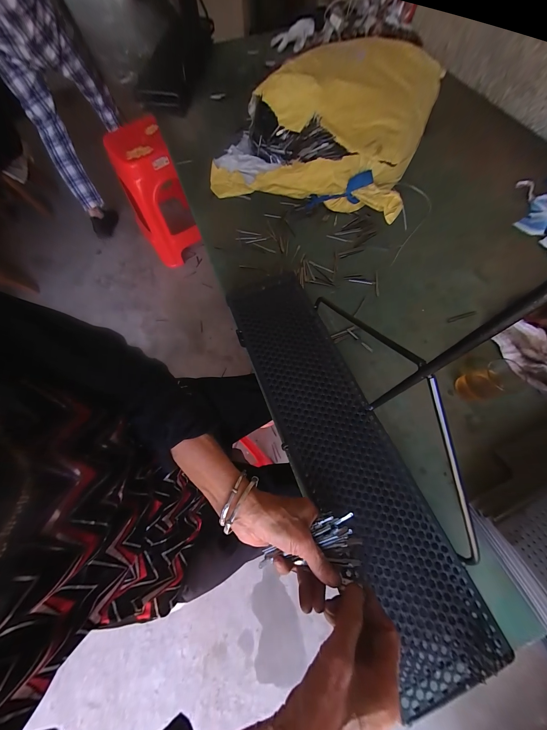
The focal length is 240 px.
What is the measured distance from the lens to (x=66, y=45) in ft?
3.449

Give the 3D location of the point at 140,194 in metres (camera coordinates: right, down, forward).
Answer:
(-0.626, -0.800, 1.124)

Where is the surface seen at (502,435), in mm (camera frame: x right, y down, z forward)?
(392, 120, 408)

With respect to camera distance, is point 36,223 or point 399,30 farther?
point 36,223

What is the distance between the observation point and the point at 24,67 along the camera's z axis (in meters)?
0.996

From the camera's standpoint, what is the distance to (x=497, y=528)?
1.054ft

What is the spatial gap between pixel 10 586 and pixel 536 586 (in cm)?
53.9

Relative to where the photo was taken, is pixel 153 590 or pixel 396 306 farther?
pixel 396 306

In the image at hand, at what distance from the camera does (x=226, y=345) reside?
1.174 meters

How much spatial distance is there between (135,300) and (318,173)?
117.7cm

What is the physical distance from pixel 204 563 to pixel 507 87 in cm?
148.9

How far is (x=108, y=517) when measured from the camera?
23.3 cm

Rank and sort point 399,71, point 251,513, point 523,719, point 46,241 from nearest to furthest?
1. point 251,513
2. point 399,71
3. point 523,719
4. point 46,241

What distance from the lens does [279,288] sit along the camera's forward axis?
0.481 metres

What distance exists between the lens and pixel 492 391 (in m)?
0.415

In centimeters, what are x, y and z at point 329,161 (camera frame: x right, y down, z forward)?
(12.2, -44.1, 51.8)

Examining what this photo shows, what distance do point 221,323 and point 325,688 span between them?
1.162 m

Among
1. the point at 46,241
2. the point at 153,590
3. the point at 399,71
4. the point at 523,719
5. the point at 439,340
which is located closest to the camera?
the point at 153,590

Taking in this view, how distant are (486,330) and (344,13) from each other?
1364mm

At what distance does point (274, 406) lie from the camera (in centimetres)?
39.1

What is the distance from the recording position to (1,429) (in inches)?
6.21

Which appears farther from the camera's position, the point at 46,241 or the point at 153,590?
the point at 46,241

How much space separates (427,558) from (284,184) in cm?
72.9
